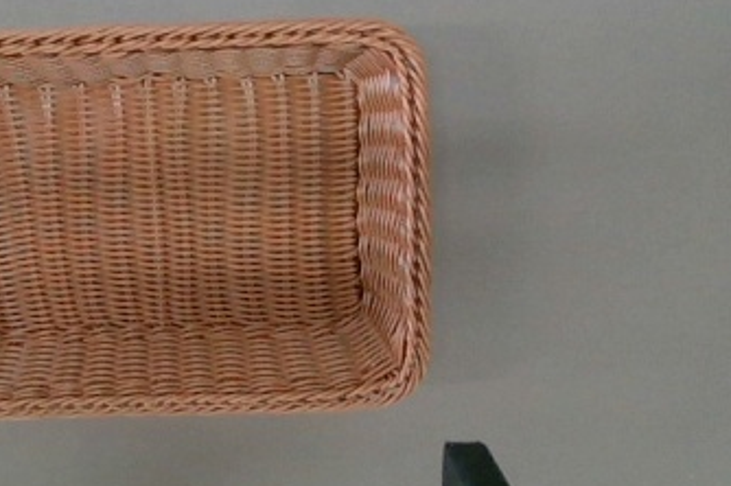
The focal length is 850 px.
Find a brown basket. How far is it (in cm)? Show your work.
Position in the image: (410, 222)
Edges: (134, 29), (145, 412)
Size in the image = √((145 - 134)² + (412 - 29)²) = 383 px
Physical size ≈ 23.3 cm
Distance = focal length · physical size / size in the image = 850 · 23.3 / 383 = 51.7 cm
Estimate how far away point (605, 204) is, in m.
0.561
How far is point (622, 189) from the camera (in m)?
0.559
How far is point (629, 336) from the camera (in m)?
0.578
